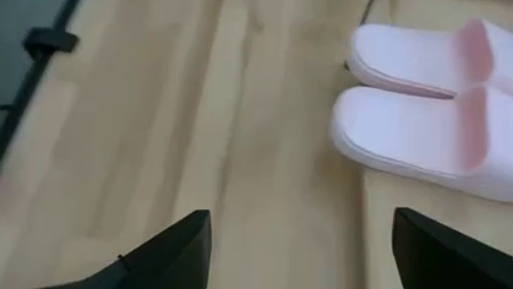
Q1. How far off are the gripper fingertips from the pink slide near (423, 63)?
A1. Approx. 369mm.

